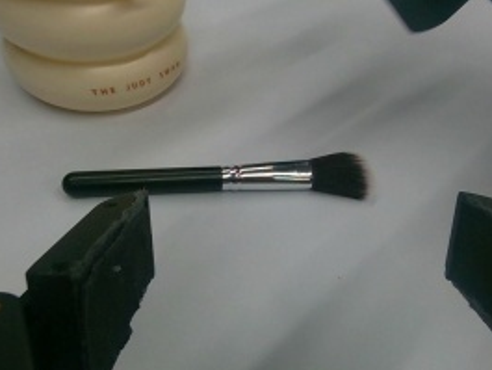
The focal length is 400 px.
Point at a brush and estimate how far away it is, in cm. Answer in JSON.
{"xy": [216, 177], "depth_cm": 20.0}
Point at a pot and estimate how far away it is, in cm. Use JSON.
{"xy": [86, 41], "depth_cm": 18.9}
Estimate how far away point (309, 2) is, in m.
0.338
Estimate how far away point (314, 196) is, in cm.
21.1
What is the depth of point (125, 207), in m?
0.085
